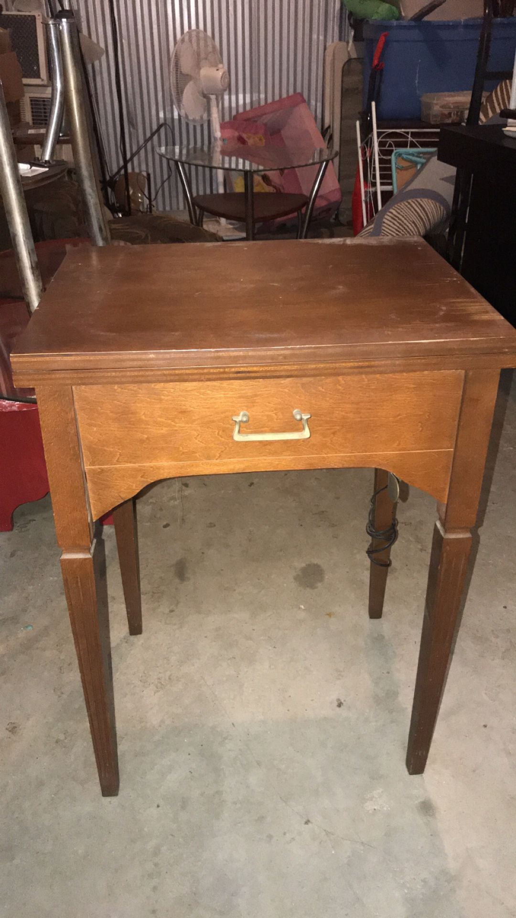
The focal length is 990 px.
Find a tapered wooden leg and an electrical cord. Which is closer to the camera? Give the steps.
Tapered wooden leg: pixel (451, 560), depth ≈ 147.0 cm
Electrical cord: pixel (379, 533), depth ≈ 186.0 cm
Depths: 147.0 < 186.0
Closer: tapered wooden leg
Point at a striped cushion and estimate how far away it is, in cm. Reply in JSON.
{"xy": [410, 218], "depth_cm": 341.0}
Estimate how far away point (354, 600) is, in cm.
209.3
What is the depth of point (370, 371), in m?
1.337
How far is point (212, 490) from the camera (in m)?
2.498
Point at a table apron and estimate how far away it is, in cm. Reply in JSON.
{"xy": [209, 428], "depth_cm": 136.1}
